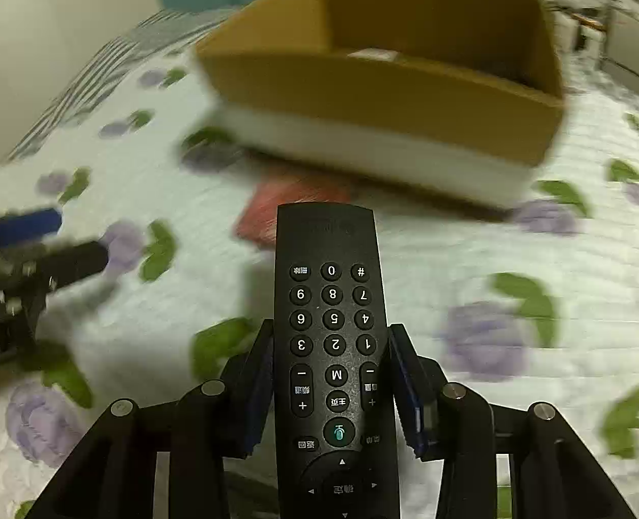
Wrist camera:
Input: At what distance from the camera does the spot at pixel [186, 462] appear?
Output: Its depth is about 5.2 centimeters.
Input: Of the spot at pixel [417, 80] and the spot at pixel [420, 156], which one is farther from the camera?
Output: Looks like the spot at pixel [420, 156].
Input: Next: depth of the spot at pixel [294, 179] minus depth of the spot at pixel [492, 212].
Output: 4.3 centimeters behind.
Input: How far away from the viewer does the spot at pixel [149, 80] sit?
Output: Approximately 31.9 centimeters.
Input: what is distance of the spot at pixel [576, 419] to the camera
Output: Close to 9.8 centimeters.
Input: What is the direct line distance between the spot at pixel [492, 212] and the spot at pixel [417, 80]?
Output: Somewhere around 10.1 centimeters.
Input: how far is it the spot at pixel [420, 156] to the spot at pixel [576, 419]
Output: Approximately 16.4 centimeters.
